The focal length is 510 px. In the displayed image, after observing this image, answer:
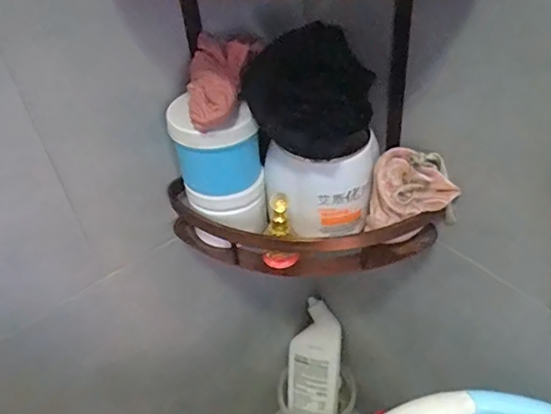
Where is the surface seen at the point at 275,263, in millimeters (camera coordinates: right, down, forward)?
(0, 58, 523)

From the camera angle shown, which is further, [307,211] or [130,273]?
[130,273]

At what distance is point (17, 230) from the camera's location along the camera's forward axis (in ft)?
1.575

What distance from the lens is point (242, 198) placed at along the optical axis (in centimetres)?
51.7

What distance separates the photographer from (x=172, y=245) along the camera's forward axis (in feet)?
2.047

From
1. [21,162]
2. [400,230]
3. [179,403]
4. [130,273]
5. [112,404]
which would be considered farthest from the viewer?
[179,403]

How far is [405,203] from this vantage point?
0.483 m

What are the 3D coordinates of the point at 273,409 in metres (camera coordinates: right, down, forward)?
(-0.004, 0.399, 1.003)

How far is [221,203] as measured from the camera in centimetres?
51.7

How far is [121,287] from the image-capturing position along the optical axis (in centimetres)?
60.3

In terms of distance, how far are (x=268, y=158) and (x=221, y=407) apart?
22.22 inches

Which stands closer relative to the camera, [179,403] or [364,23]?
[364,23]

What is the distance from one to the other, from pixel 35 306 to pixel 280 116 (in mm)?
324

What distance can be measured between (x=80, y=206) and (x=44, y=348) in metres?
0.181

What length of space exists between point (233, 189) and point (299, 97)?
0.118m

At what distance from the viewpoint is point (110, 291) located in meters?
0.593

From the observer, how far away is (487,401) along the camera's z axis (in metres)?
0.488

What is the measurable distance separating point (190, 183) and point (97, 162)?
0.095 m

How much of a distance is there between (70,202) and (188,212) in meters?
0.118

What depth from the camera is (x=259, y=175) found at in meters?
0.523

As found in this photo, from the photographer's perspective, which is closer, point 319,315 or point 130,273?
point 130,273

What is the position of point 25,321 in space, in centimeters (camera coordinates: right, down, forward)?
(-26.3, 12.1, 53.5)

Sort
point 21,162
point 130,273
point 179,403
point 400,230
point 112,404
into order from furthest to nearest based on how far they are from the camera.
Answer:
point 179,403
point 112,404
point 130,273
point 400,230
point 21,162
